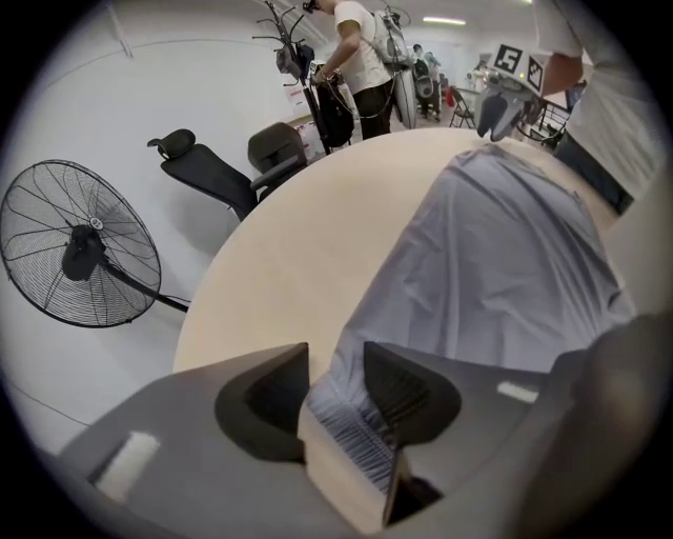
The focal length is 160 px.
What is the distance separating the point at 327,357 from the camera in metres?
0.125

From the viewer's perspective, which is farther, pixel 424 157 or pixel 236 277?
pixel 424 157

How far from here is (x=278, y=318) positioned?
0.513 ft

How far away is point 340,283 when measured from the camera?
159 millimetres

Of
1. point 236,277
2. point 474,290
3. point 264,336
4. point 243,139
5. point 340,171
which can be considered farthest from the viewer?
point 243,139

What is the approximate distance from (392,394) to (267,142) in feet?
4.292

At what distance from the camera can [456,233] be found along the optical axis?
13.5cm

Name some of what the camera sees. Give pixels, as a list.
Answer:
- ribbed hem [352, 433]
- person [358, 54]

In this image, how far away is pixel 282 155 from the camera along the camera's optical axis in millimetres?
944

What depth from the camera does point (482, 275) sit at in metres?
0.115

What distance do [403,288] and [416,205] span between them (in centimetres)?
12.7

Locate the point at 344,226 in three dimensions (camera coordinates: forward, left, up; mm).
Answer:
(200, -6, 51)

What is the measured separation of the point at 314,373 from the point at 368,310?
0.072 metres

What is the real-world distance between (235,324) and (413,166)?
36.9cm

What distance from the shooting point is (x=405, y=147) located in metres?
0.284

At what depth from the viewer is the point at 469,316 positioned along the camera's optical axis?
0.380ft

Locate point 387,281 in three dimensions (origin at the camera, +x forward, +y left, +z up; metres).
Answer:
(0.133, -0.041, -0.013)

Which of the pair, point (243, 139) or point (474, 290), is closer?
point (474, 290)
